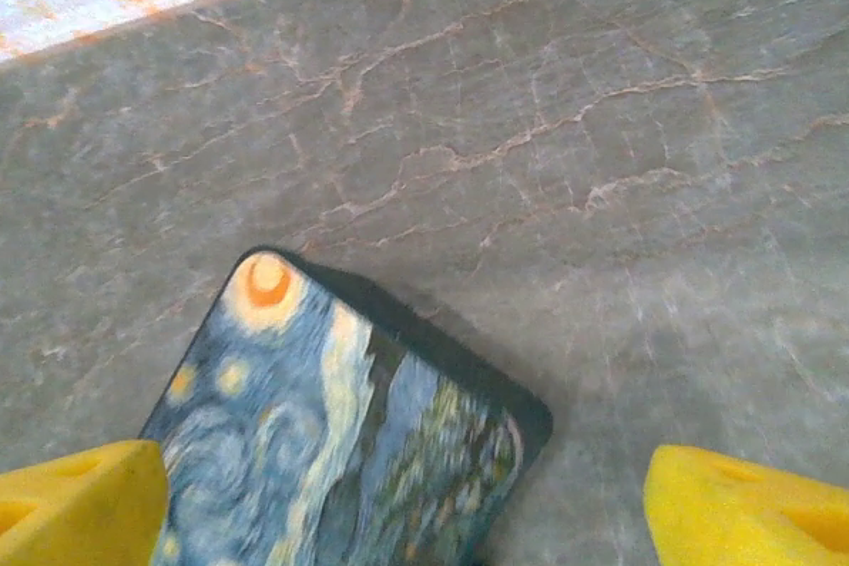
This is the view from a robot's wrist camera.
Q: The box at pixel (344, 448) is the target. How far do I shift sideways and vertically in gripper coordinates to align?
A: 2.1 cm to the left, then 6.7 cm down.
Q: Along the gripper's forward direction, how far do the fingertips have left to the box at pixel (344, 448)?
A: About 7.2 cm.
